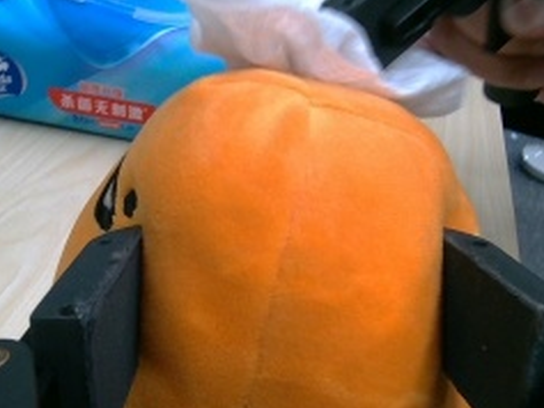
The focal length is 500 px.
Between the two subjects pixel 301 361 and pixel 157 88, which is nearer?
pixel 301 361

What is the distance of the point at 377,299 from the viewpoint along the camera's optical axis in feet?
0.27

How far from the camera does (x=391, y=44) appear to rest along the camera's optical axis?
12.7 centimetres

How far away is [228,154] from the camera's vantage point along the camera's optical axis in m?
0.08

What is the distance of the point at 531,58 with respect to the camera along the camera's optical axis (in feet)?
0.66

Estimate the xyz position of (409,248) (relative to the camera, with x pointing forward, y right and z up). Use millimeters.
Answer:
(87, 23, -8)

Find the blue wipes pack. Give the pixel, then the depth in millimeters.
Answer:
[65,46], 261 millimeters

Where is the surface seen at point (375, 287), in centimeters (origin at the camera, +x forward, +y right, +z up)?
(8.2, 1.7, -1.4)

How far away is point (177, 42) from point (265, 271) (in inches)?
8.31

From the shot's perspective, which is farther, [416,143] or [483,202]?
[483,202]

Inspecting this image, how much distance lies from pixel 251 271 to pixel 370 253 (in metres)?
0.02

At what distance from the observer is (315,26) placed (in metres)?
0.11

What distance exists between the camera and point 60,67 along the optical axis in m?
0.27

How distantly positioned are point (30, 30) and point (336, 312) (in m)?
0.25

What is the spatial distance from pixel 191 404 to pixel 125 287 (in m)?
0.02

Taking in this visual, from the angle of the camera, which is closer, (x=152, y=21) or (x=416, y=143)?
(x=416, y=143)

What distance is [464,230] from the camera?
0.11 m

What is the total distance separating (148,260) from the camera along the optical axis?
8.7 cm
